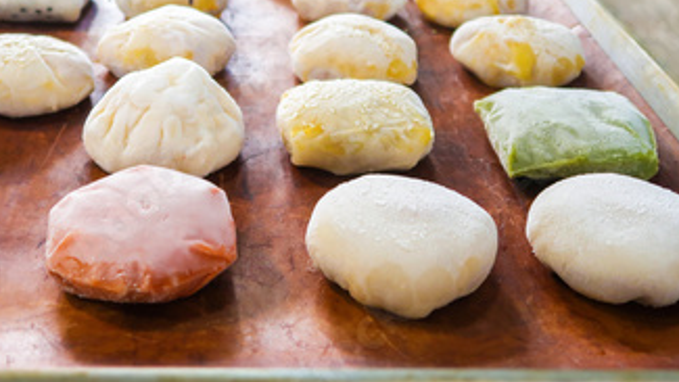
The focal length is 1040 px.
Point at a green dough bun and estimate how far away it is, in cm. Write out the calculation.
Position in the image: (567, 132)
Edge pixels: (481, 120), (654, 145)
Size in pixels = √((654 − 481)² + (145 − 120)²) = 175 px
Physical size ≈ 7.3 cm
Distance = focal length × physical size ÷ size in pixels = 1040 × 7.3 ÷ 175 = 43.4 cm
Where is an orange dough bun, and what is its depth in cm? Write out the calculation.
Position in the image: (141, 236)
Edge pixels: (47, 249), (232, 226)
Size in pixels = √((232 − 47)² + (249 − 226)²) = 186 px
Physical size ≈ 6.6 cm
Distance = focal length × physical size ÷ size in pixels = 1040 × 6.6 ÷ 186 = 36.9 cm
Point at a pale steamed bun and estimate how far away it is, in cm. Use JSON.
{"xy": [627, 241], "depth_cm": 37.0}
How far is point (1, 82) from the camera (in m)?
0.465
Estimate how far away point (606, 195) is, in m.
0.390
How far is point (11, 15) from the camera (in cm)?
55.3
